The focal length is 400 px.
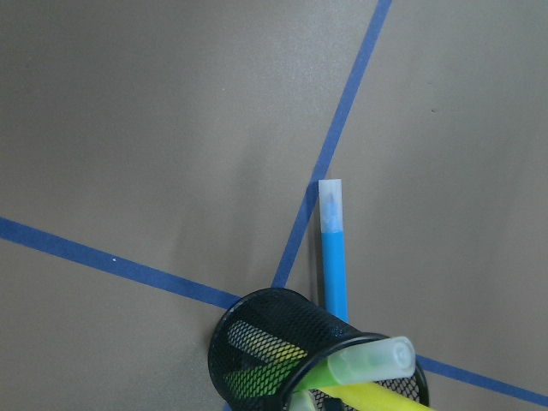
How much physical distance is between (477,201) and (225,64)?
0.24m

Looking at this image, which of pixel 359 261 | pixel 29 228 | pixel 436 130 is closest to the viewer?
pixel 29 228

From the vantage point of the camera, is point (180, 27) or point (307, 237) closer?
point (180, 27)

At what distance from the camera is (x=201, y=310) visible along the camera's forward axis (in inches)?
9.61

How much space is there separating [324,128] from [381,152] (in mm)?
51

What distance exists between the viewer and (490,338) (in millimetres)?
353

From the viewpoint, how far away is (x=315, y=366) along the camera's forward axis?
0.578 feet

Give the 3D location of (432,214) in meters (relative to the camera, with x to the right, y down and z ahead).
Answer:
(0.126, 0.006, 0.315)

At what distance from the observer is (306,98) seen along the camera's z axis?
0.862 feet

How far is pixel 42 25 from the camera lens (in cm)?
20.1

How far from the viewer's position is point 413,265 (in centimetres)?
31.1

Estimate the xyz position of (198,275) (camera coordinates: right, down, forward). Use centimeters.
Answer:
(-4.6, 4.1, 24.2)

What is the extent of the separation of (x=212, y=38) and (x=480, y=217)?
0.26 meters

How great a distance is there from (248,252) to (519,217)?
26.0 centimetres

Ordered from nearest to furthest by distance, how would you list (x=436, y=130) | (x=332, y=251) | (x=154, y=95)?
1. (x=154, y=95)
2. (x=332, y=251)
3. (x=436, y=130)

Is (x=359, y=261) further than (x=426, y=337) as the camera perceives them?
No

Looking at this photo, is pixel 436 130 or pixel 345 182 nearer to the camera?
pixel 345 182

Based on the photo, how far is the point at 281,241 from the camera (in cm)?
26.3

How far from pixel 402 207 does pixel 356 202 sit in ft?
0.14

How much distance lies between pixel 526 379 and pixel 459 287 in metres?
0.14

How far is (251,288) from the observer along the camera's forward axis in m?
0.26

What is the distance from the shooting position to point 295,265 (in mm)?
268

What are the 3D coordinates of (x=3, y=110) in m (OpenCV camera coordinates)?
(-0.134, -0.048, 0.197)
